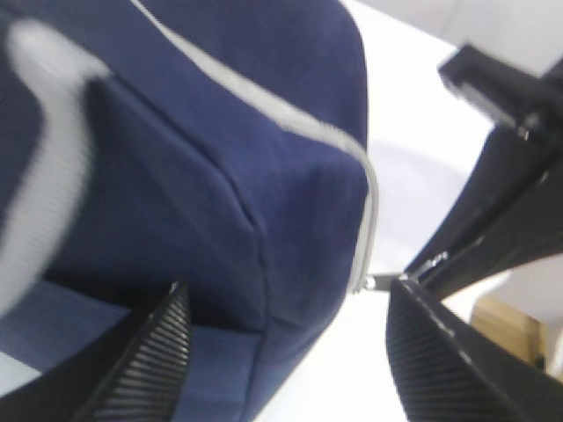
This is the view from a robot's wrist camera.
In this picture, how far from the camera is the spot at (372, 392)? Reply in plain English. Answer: The camera depth at the spot at (372, 392) is 0.271 m.
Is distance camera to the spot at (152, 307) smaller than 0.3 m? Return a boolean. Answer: true
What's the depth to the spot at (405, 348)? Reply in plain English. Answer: In this image, the depth of the spot at (405, 348) is roughly 0.115 m.
